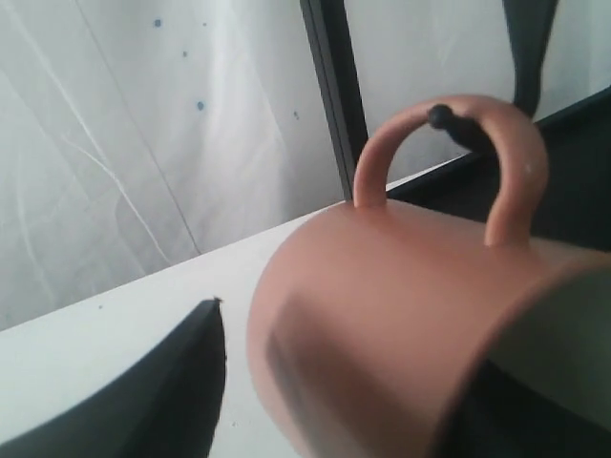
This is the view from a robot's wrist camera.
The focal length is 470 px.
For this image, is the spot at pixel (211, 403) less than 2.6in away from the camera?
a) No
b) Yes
a)
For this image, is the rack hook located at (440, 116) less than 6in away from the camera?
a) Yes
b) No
a)
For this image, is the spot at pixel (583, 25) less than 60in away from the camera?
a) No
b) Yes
b)
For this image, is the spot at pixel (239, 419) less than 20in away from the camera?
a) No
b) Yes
b)
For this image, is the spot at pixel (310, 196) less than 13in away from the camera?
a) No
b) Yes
a)
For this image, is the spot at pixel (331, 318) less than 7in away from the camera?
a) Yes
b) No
a)
